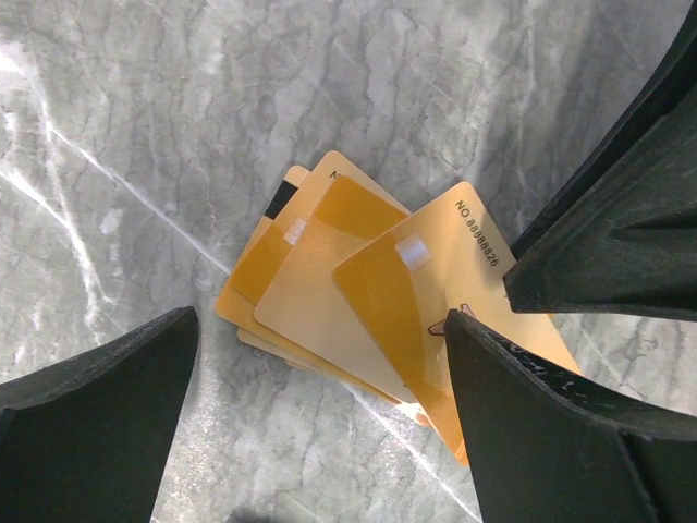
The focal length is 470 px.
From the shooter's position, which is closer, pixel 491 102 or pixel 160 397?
pixel 160 397

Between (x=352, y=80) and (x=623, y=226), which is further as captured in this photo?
(x=352, y=80)

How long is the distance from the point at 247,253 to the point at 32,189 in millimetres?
68

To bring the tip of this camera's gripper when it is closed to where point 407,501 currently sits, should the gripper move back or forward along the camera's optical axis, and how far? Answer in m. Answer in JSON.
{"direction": "forward", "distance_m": 0.022}

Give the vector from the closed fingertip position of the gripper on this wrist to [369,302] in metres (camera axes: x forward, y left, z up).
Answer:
(0.004, -0.016, 0.005)

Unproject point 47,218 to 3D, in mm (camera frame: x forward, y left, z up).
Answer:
(143, 93, 13)

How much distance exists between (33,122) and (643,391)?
23.0 centimetres

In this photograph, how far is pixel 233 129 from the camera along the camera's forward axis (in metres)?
0.147

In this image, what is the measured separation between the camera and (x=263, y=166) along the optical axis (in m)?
0.150

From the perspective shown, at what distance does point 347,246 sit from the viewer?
151 mm

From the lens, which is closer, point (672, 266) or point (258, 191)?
point (672, 266)

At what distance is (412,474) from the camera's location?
0.170m

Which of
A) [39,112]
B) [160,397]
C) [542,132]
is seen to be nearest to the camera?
[160,397]

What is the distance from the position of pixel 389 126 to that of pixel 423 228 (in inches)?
1.37

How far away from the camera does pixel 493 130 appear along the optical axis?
0.519 feet

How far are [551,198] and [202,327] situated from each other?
12.7 cm

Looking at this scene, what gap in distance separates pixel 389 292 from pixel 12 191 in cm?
12.1

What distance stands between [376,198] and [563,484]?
0.099 m

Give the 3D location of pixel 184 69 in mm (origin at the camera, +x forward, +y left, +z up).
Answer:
(143, 50, 59)

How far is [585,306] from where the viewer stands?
0.437 feet

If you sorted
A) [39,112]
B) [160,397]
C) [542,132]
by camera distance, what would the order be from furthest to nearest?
[542,132] → [39,112] → [160,397]

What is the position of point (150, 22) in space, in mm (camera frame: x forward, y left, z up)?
(140, 60, 72)

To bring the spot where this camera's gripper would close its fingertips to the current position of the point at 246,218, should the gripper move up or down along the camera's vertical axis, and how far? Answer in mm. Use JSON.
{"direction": "up", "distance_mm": 32}

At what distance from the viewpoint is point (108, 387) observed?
9.1 cm

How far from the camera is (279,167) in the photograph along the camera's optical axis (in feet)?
0.493

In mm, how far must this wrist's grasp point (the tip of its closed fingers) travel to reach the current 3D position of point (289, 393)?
31

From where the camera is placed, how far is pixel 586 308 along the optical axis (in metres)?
0.133
